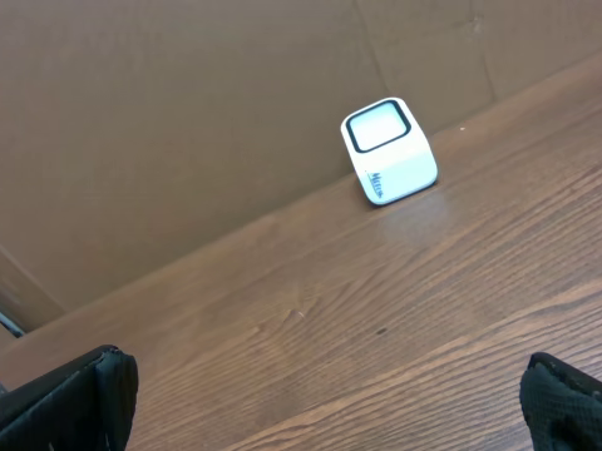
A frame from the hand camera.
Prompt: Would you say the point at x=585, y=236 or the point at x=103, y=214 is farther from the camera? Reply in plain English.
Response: That's the point at x=103, y=214.

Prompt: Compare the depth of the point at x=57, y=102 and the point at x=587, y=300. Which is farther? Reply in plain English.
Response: The point at x=57, y=102.

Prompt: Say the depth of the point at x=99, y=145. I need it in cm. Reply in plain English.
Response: Somewhere near 60 cm.

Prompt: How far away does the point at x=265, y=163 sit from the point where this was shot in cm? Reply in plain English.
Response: About 63 cm.

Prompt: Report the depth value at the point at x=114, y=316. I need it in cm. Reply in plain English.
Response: I'd say 60 cm.

